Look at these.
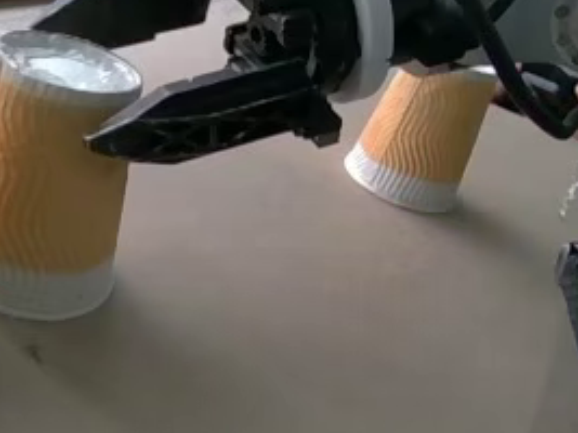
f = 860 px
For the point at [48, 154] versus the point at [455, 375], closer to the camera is the point at [48, 154].
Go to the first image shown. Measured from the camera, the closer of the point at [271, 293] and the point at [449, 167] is the point at [271, 293].
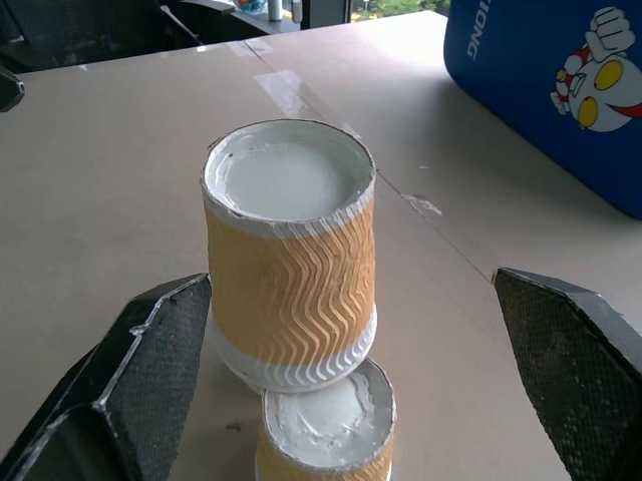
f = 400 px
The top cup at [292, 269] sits 4.7 inches from the camera.
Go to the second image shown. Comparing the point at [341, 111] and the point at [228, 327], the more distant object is the point at [341, 111].
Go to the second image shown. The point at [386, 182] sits 14.5 inches from the camera.
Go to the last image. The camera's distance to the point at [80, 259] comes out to 11.5 inches.
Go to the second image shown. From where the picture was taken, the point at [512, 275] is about 3.7 inches away.
